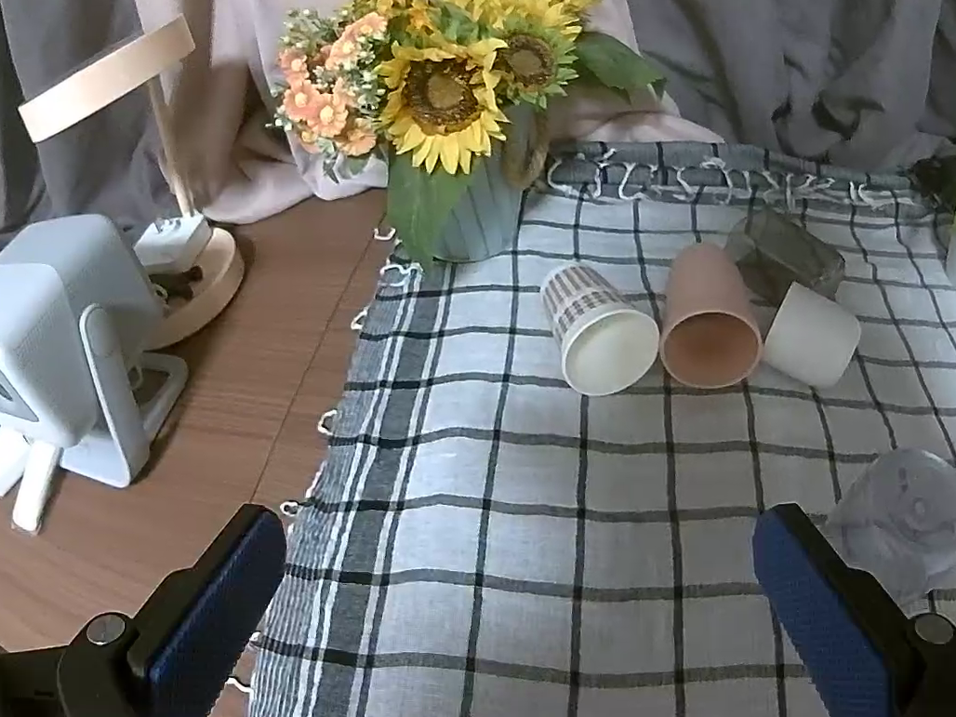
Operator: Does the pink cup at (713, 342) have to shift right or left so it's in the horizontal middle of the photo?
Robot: left
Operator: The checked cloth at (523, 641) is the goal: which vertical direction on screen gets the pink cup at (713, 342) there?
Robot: down
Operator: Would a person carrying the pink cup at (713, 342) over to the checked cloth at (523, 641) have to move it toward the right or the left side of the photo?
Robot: left
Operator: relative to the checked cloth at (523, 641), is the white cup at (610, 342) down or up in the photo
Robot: up
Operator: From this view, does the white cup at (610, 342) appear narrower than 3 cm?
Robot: no
